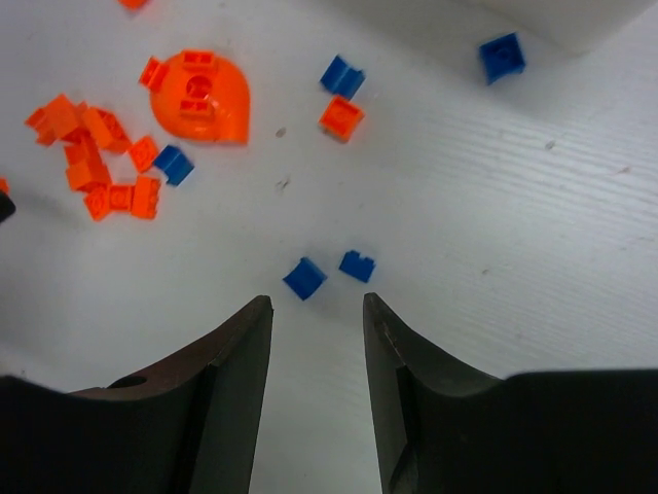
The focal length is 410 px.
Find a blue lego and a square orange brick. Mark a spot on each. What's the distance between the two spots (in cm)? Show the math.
Blue lego: at (341, 79), depth ~ 19.8 cm
Square orange brick: at (341, 117), depth ~ 19.7 cm
Offset in the image plane ~ 1.9 cm
Depth offset = 19.8 - 19.7 = 0.1 cm
Distance = sqrt(offset in the image plane**2 + depth offset**2) = sqrt(1.9**2 + 0.1**2) = 1.9 cm
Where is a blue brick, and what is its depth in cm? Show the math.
Position in the image: (360, 268)
Opposite edges: (344, 258), (371, 272)
Span in pixels = sqrt((371 - 344)**2 + (272 - 258)**2) = 30 px
True span ~ 1.5 cm
Distance = focal length * true span / span in pixels = 410 * 1.5 / 30 = 20.5 cm
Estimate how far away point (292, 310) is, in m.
0.21
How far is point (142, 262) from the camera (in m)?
0.24
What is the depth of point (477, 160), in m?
0.19
